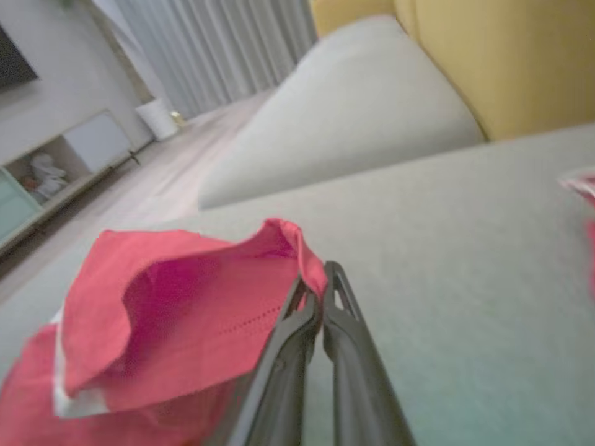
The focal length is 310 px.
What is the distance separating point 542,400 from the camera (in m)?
0.118

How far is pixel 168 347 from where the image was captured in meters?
0.137

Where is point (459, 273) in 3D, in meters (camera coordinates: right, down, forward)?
(0.103, 0.032, 0.185)

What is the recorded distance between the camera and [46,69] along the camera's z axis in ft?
8.675

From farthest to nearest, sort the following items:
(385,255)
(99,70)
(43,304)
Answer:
1. (99,70)
2. (43,304)
3. (385,255)

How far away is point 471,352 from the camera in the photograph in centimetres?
14.5

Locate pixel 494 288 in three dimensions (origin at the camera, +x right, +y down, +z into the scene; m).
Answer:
(0.115, 0.038, 0.168)

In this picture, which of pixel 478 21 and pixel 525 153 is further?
pixel 478 21

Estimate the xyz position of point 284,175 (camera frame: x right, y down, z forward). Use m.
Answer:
(-0.022, -0.085, 0.567)

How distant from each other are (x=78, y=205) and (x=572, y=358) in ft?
9.967

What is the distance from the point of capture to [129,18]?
358.9 centimetres

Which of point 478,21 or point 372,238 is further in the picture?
point 478,21

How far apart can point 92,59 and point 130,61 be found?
0.339 meters

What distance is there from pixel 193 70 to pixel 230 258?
4258 millimetres

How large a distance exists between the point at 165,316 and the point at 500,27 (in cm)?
51.7

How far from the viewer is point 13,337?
0.357 metres

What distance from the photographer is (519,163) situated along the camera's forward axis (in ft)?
0.862

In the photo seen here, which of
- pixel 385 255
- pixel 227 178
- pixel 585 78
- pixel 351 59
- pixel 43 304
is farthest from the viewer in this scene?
pixel 351 59

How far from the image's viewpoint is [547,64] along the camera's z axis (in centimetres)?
35.7

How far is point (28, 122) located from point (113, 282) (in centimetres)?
311.0

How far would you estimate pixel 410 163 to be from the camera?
1.118 feet

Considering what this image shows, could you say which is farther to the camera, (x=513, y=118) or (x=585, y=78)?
(x=513, y=118)

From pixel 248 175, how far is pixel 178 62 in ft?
12.736
